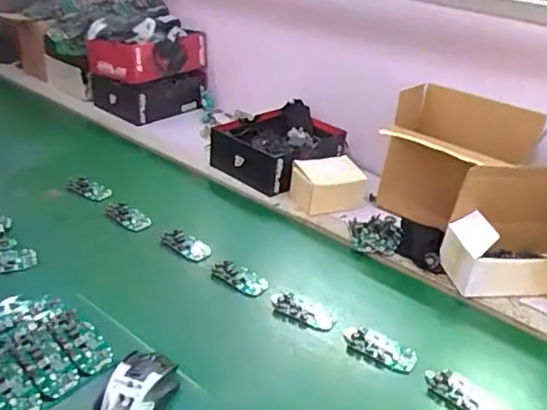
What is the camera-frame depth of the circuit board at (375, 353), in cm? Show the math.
Opposite edges: (342, 330), (414, 366)
Actual span across the line of sight ≈ 11.2 cm
Apparent span = √((414 - 342)² + (366 - 330)²) = 80 px
Focal length ≈ 540 px
Distance = focal length × actual span / apparent span = 540 × 11.2 / 80 = 75.6 cm
